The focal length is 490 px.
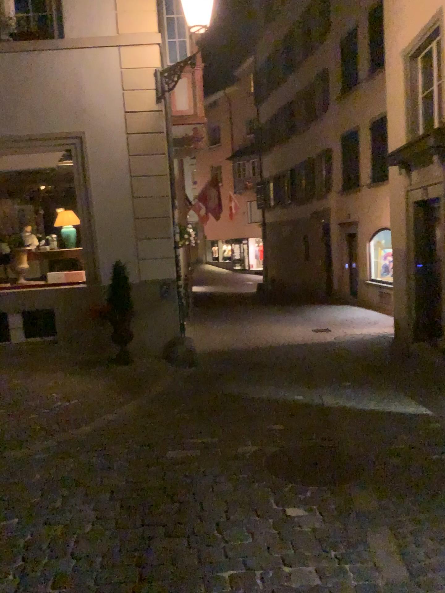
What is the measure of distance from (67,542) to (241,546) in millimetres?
945

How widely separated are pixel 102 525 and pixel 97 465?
888mm

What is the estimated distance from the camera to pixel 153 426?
4.62 m

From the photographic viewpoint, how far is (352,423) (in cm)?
445

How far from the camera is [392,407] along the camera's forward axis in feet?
15.3

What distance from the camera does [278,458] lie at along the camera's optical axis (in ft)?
12.4

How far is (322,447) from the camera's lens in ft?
13.1

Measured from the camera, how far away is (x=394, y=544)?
2.59 m

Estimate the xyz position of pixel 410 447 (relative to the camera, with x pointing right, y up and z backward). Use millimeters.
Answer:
(1475, -1228, -3855)

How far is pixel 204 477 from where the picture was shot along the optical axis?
11.4 ft

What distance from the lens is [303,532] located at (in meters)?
2.72

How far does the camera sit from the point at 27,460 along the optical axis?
3834 mm

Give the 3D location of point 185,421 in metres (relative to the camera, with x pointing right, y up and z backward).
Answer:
(-0.34, -1.26, -4.71)

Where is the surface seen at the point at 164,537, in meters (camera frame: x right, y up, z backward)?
(-0.31, -1.35, -2.70)
